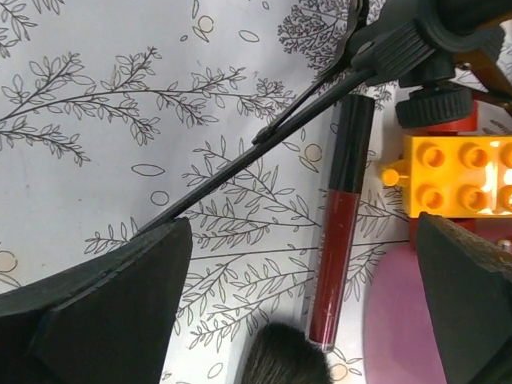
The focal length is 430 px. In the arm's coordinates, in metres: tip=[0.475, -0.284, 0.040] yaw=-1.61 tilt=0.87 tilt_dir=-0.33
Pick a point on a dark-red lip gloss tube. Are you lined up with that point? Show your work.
Dark-red lip gloss tube: pixel (357, 105)
Spot straight below the gripper: (282, 213)
Offset right in the picture ≈ 0.027 m
Offset up in the picture ≈ 0.043 m
Picture right, in the arm's axes = (cos(yaw), sin(yaw)) = (cos(-1.61), sin(-1.61)) = (-0.039, -0.999)
Picture up, in the arm's axes = (-sin(yaw), cos(yaw)) = (0.999, -0.039)
Move = offset right · picture right + offset up · picture up = 0.027 · (-0.039, -0.999) + 0.043 · (0.999, -0.039) = (0.042, -0.029) m
Goal = tip + move = (0.475, -0.284) + (0.042, -0.029) = (0.517, -0.313) m
Distance to move = √(0.042² + (-0.029)²) = 0.051 m
Lined up (within 0.02 m)? 0.051 ≥ 0.02, so no
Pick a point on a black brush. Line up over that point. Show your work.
Black brush: pixel (286, 380)
Spot straight below the gripper: (282, 213)
Offset right in the picture ≈ -0.003 m
Offset up in the picture ≈ -0.062 m
Picture right, in the arm's axes = (cos(yaw), sin(yaw)) = (cos(-1.61), sin(-1.61)) = (-0.039, -0.999)
Picture up, in the arm's axes = (-sin(yaw), cos(yaw)) = (0.999, -0.039)
Move = offset right · picture right + offset up · picture up = -0.003 · (-0.039, -0.999) + (-0.062) · (0.999, -0.039) = (-0.062, 0.005) m
Goal = tip + move = (0.475, -0.284) + (-0.062, 0.005) = (0.413, -0.279) m
Distance to move = √((-0.062)² + 0.005²) = 0.062 m
Lined up before the move (within 0.02 m)? 0.062 ≥ 0.02, so no
